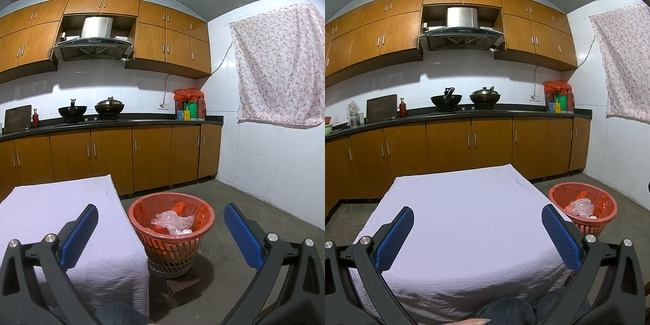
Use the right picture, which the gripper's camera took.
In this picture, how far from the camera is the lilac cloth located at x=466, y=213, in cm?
42.8 centimetres
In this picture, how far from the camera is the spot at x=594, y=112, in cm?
154.4 centimetres
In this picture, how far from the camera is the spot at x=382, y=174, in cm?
115.7 centimetres
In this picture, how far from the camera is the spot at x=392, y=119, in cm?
145.7 centimetres
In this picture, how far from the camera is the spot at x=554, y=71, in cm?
189.5 centimetres
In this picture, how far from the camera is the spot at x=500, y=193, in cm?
52.9 centimetres
